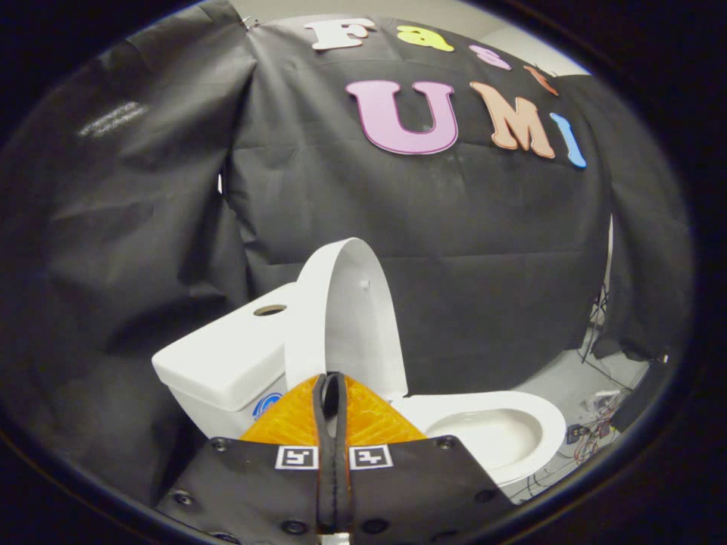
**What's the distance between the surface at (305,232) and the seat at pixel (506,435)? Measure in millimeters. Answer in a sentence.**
The distance is about 747 mm.

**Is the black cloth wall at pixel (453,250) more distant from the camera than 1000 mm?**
Nope.

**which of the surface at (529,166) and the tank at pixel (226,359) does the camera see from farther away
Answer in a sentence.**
It's the surface at (529,166).

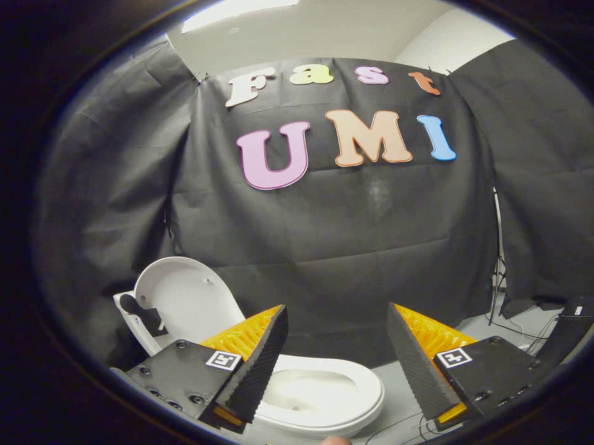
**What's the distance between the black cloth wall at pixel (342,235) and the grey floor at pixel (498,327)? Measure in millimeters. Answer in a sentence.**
The distance is about 1055 mm.

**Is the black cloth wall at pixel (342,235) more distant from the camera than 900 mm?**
Nope.

